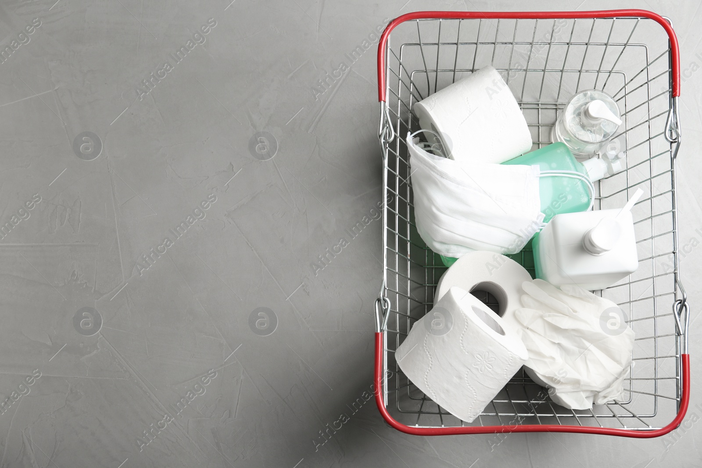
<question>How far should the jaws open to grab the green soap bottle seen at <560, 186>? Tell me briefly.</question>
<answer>roughly 8.7cm</answer>
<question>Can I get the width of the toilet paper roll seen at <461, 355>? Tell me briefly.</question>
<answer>Approximately 10.2cm.</answer>
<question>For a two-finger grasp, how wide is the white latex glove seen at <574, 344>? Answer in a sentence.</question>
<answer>My estimate is 11.6cm.</answer>
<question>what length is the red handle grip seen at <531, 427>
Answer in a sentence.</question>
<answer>I make the red handle grip seen at <531, 427> about 29.1cm.</answer>
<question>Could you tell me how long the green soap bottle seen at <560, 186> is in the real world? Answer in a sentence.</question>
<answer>It's 22.2cm long.</answer>
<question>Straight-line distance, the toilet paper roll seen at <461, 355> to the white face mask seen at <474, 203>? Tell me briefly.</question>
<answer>roughly 15.8cm</answer>
